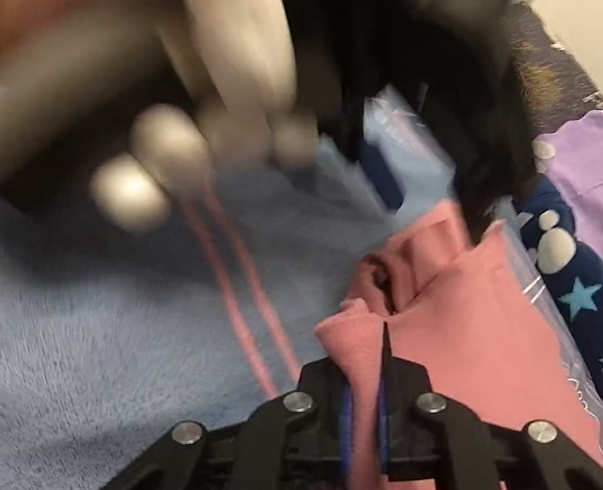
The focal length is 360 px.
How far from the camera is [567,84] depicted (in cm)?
82.6

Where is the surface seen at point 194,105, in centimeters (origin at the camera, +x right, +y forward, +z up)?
(-2.8, 8.2, 3.4)

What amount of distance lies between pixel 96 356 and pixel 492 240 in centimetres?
27.9

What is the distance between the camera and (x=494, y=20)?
72 mm

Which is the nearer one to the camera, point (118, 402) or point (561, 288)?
point (118, 402)

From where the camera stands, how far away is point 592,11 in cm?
77.1

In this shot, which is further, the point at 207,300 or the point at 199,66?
the point at 207,300

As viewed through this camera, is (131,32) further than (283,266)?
No

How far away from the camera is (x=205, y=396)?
10.1 centimetres

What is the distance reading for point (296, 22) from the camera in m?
0.08

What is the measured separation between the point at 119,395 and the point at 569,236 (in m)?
0.50

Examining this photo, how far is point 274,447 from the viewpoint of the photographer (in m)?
0.07

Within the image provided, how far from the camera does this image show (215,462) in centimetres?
6.8

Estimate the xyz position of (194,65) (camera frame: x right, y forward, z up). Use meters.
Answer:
(-0.027, 0.076, 0.043)

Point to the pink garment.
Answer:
(449, 314)

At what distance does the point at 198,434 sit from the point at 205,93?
0.08m

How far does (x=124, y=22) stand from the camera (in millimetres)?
62

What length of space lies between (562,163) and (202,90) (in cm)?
107.3
